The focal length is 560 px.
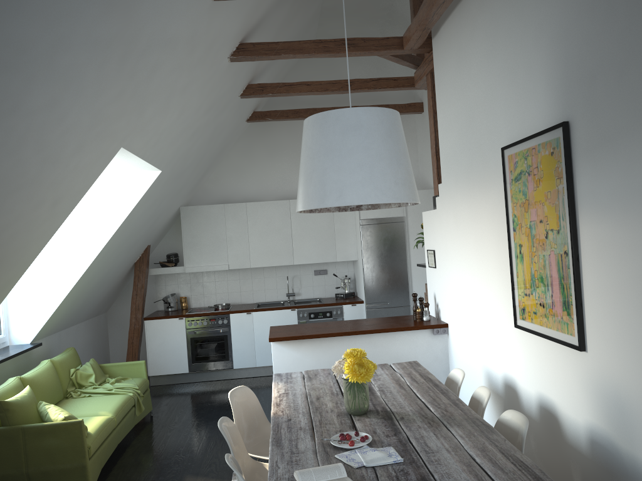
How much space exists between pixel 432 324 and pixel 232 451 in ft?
8.98

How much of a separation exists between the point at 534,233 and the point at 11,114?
2.85 m

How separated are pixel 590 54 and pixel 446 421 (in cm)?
196

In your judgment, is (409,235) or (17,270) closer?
(17,270)

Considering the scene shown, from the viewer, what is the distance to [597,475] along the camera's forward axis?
2.82m

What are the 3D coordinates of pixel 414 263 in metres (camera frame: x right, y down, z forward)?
(1.27, 0.31, 7.56)

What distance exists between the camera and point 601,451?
2763mm

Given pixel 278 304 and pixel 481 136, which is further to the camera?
pixel 278 304

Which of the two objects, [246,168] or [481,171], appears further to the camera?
[246,168]

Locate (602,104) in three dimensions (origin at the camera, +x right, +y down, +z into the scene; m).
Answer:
(1.29, -0.63, 2.55)

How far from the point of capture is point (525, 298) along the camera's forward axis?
346cm

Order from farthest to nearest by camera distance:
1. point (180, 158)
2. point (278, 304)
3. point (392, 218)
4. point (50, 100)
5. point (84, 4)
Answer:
point (278, 304), point (392, 218), point (180, 158), point (50, 100), point (84, 4)

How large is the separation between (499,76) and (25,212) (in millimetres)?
3158

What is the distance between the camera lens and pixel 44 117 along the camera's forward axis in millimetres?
2912

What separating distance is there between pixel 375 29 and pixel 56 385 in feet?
20.3

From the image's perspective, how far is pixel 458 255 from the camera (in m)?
4.77

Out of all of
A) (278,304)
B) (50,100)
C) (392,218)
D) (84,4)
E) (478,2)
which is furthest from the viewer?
(278,304)

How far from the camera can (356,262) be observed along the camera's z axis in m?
7.99

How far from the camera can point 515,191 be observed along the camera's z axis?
3484mm

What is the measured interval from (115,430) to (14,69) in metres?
3.32

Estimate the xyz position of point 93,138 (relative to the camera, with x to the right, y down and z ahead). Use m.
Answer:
(-1.49, -0.67, 3.62)

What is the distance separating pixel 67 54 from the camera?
2.71 meters

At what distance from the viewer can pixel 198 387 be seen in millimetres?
7090
